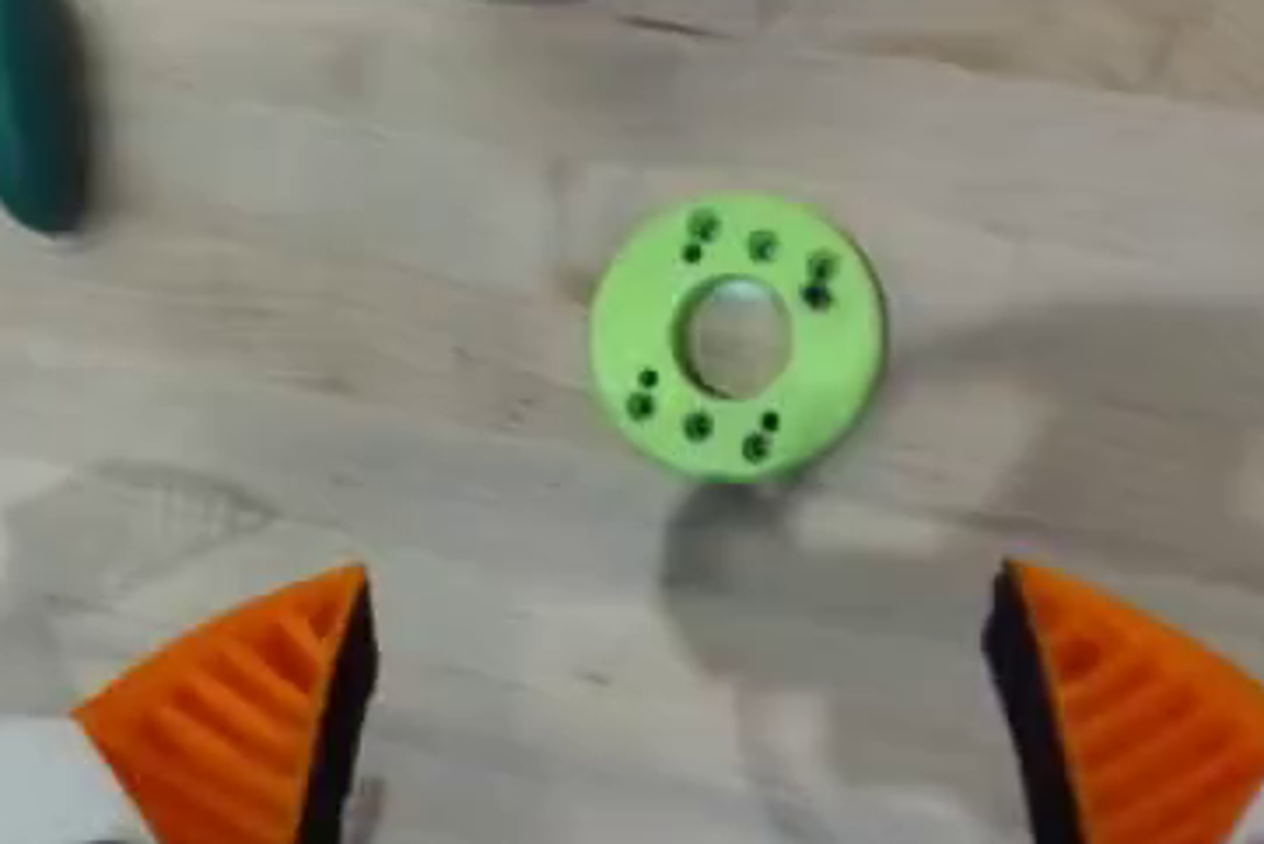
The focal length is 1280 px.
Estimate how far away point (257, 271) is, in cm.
43.8
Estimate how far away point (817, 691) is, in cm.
41.3
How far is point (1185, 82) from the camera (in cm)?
37.8
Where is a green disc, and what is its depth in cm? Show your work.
Position in the image: (719, 239)
Edges: (593, 337), (884, 337)
Size in pixels = 884 - 593 = 291 px
Actual size ≈ 8.8 cm
Distance = focal length × actual size / size in pixels = 1280 × 8.8 / 291 = 38.7 cm
